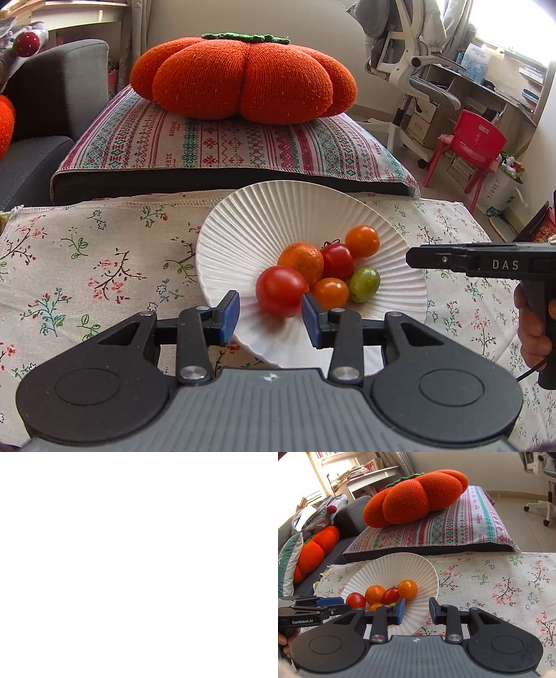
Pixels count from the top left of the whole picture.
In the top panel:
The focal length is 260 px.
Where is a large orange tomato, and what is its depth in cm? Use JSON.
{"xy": [362, 241], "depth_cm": 24.0}
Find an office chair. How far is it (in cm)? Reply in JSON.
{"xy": [417, 69], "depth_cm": 92.5}
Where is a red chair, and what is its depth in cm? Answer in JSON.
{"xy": [476, 142], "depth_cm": 94.4}
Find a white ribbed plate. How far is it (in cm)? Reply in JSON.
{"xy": [243, 226], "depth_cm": 23.9}
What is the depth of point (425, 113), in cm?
164.6
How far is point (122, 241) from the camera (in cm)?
22.8
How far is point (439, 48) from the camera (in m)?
0.795
